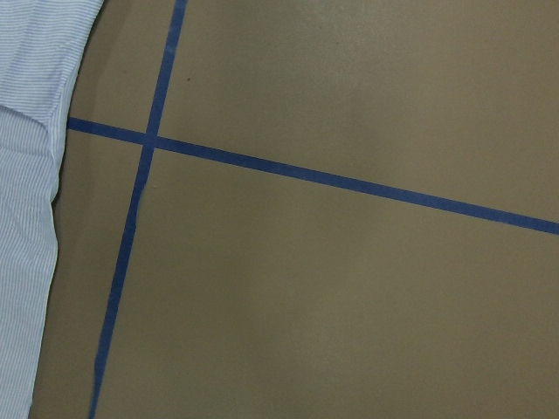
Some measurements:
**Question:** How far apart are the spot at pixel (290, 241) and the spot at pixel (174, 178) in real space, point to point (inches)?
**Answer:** 4.4in

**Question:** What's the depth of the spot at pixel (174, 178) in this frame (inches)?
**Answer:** 13.4in

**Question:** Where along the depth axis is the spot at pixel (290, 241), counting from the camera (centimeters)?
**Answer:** 34.2cm

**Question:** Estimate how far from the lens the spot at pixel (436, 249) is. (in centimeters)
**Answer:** 34.5cm

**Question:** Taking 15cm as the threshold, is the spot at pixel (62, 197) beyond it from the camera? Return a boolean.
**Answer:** true

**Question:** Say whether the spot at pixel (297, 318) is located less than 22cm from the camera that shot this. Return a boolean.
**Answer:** false

